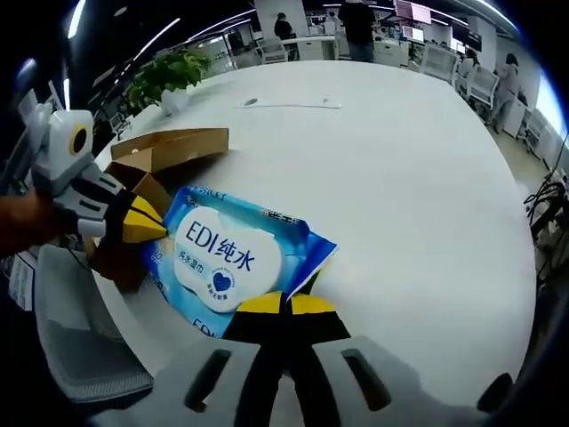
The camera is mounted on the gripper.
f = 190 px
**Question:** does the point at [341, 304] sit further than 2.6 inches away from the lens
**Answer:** Yes.

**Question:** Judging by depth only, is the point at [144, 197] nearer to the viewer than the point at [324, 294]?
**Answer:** No.

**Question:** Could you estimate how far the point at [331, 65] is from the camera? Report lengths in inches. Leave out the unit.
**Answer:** 24.2

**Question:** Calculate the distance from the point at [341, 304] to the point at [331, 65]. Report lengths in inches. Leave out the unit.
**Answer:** 34.1

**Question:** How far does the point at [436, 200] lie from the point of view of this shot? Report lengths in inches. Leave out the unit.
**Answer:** 7.3

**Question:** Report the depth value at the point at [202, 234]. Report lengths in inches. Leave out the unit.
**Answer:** 6.0

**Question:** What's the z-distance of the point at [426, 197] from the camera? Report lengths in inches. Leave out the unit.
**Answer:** 7.5

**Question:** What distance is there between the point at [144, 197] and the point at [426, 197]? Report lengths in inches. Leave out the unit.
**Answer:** 14.3

